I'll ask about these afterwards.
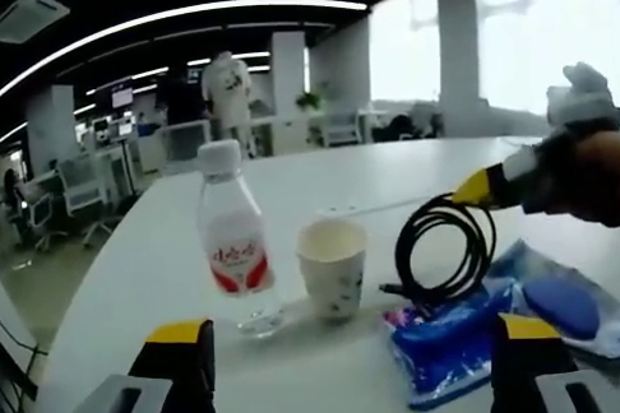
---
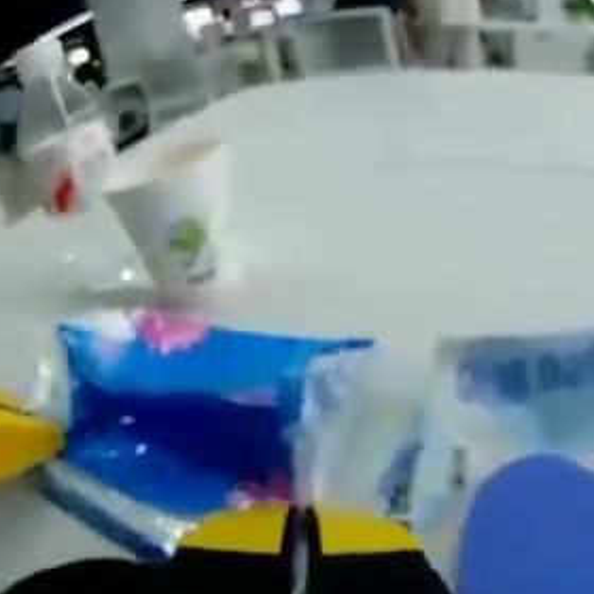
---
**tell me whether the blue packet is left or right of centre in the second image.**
left

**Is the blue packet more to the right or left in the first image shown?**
right

